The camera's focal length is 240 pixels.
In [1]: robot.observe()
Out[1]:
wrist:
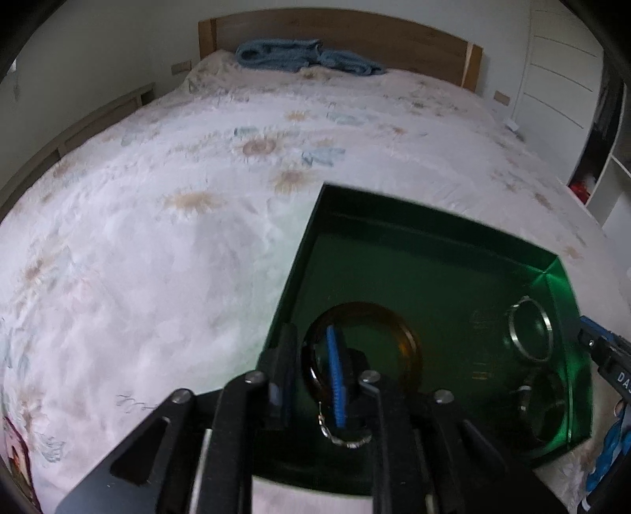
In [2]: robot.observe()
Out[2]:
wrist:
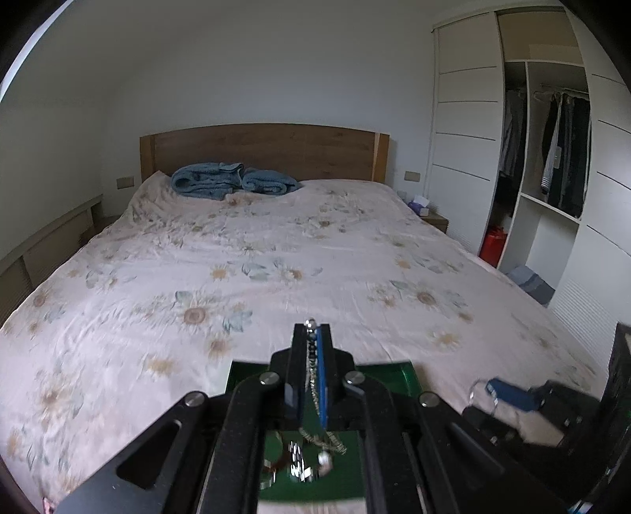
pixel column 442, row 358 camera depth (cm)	40.5
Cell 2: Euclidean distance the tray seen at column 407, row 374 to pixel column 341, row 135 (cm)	164.5
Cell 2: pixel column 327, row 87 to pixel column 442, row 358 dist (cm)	181.8
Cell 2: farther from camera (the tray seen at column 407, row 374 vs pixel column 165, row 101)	pixel column 165, row 101
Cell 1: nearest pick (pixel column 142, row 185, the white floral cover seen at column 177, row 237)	white floral cover seen at column 177, row 237
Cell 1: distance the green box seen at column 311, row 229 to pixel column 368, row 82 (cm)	108.9
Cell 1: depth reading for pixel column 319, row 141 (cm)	35.2
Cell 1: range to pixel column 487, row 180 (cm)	32.6
